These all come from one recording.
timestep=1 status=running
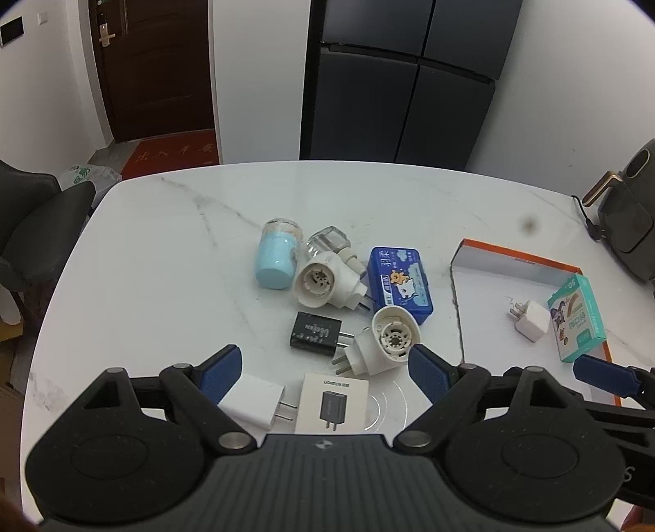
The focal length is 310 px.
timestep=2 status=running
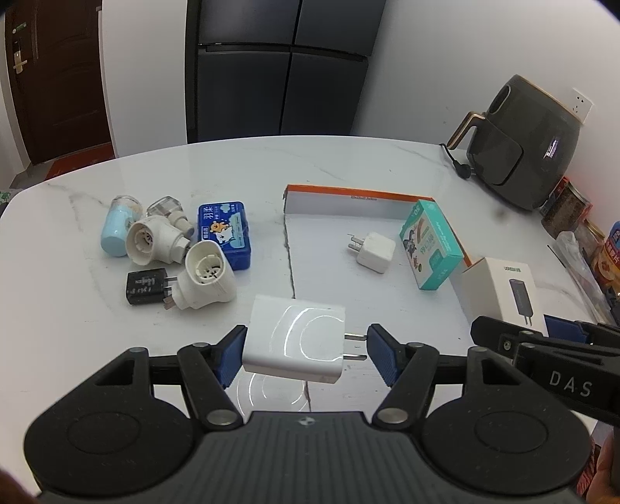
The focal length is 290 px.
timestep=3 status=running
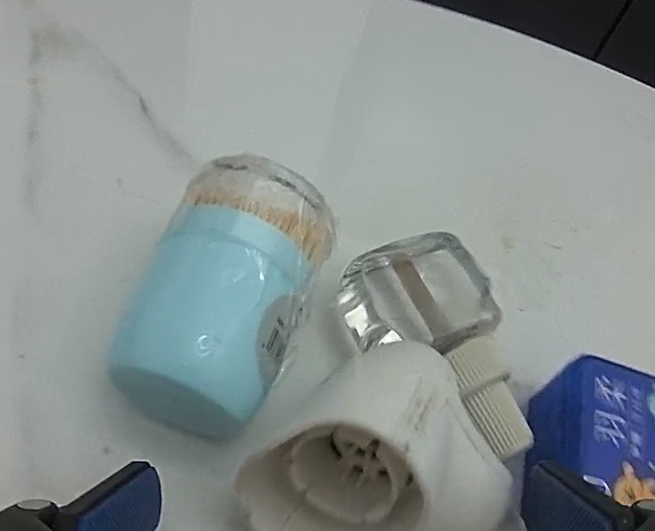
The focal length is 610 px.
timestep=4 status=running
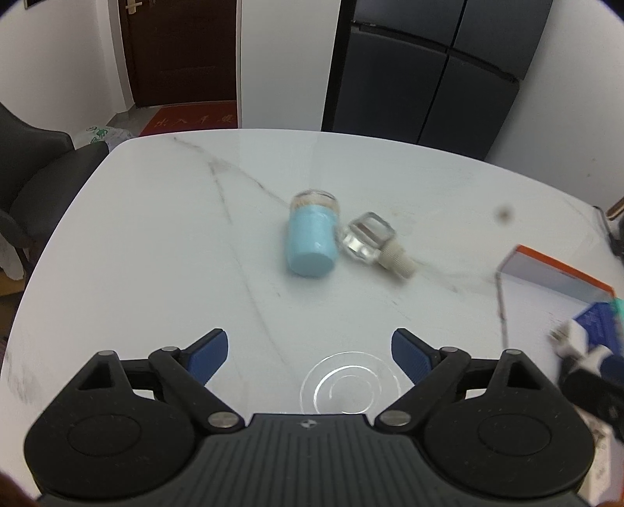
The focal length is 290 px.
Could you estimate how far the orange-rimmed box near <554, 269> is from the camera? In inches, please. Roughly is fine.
10 inches

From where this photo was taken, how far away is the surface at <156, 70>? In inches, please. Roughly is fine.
57 inches

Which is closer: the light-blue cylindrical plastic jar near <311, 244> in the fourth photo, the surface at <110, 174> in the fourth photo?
the light-blue cylindrical plastic jar near <311, 244> in the fourth photo

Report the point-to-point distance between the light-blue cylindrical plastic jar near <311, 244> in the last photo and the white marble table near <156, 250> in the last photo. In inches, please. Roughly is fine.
6 inches

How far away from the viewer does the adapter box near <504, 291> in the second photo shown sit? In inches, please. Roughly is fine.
6 inches

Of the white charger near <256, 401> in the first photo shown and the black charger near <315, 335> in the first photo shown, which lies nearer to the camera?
the white charger

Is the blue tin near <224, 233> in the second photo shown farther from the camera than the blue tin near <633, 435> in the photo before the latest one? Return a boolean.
true

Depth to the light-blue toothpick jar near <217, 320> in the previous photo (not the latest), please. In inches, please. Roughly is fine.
6 inches

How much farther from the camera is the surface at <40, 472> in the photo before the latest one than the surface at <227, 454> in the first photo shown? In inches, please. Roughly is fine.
4 inches

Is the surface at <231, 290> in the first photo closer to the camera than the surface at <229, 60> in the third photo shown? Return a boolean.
false

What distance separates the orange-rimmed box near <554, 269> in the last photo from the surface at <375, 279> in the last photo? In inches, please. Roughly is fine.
9 inches

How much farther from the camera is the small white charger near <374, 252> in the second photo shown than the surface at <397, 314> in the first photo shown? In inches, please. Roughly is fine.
3 inches

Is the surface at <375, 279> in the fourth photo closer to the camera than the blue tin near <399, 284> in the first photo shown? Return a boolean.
true

